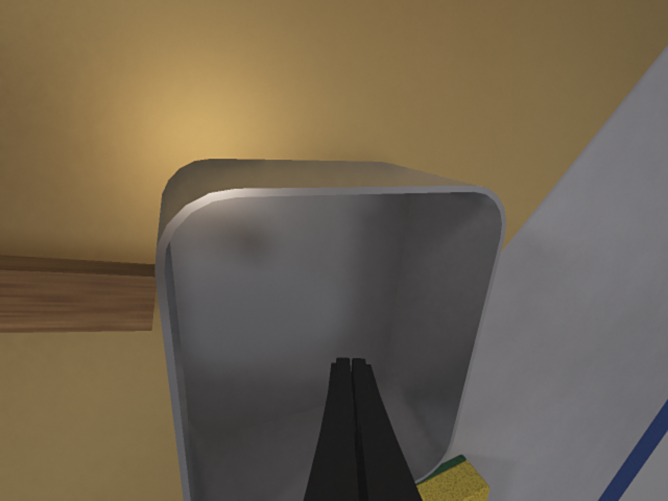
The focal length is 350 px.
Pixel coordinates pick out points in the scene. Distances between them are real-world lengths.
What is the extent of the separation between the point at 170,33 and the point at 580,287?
0.351 meters

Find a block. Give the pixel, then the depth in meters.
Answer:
(75, 295), 0.136 meters

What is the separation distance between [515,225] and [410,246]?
9.4 cm

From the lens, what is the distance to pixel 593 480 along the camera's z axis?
19.83 inches

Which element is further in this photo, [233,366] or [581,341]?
[581,341]

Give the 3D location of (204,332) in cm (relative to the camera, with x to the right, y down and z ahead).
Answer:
(-6.5, 4.1, 17.4)

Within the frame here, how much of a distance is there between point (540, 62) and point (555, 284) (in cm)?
17.7

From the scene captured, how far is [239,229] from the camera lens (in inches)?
6.42

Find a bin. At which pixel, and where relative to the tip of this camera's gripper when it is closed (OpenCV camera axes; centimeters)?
(315, 308), offset (-1.6, -1.4, 7.0)

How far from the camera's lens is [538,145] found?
0.225 meters

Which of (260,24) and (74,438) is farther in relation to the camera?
(74,438)

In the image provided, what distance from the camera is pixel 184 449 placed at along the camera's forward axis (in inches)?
4.60

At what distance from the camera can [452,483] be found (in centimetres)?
30.2

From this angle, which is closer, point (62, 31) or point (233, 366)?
point (62, 31)

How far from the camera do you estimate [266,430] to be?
0.205 m

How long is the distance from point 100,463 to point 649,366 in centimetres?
57.8

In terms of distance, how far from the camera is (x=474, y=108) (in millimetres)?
195

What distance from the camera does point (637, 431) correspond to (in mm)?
505

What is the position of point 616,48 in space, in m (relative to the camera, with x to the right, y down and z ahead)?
(0.180, -0.129, 0.223)
